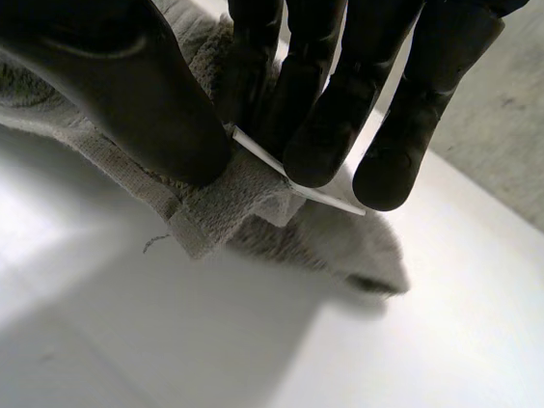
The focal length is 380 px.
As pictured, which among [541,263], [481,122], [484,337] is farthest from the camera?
[481,122]

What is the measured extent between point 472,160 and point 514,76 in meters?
0.117

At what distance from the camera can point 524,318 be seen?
27.0cm

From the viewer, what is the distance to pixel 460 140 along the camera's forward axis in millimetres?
544

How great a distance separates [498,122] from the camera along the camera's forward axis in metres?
0.517

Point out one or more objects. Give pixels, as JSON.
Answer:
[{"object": "thin white tag", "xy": [329, 201]}]

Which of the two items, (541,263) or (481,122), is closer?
(541,263)

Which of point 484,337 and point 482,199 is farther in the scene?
point 482,199

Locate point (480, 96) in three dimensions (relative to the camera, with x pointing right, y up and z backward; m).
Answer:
(0.280, 0.144, -0.516)

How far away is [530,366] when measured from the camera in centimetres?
22.8

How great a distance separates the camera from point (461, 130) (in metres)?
0.539

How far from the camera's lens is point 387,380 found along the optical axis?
0.164 meters

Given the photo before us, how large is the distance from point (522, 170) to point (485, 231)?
8.02 inches

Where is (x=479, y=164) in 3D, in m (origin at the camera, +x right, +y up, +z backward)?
(0.293, 0.056, -0.543)

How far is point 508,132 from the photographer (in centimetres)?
51.6

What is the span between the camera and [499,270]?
0.312m

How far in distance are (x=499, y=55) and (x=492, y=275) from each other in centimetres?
33.7

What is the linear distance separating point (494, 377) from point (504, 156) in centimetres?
41.3
